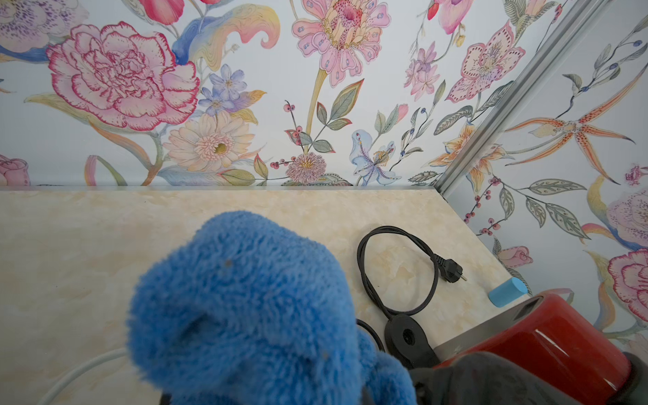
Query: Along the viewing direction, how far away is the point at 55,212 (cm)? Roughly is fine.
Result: around 30 cm
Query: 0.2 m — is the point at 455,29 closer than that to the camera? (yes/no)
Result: no
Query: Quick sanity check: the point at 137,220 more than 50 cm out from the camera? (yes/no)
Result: no
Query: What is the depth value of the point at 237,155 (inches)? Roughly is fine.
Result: around 17 in
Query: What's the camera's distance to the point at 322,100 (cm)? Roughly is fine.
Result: around 41 cm
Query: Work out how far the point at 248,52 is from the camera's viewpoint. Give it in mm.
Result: around 318 mm
